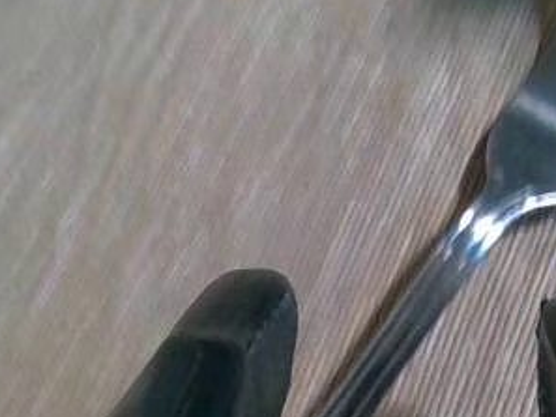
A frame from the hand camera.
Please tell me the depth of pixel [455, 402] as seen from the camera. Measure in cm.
Approximately 13.3cm
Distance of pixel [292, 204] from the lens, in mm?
Approximately 161mm
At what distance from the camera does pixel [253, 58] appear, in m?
Approximately 0.181m
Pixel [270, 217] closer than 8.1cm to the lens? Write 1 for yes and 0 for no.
0
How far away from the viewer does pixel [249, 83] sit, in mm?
Approximately 179mm
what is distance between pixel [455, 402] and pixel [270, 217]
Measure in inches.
Approximately 2.2in
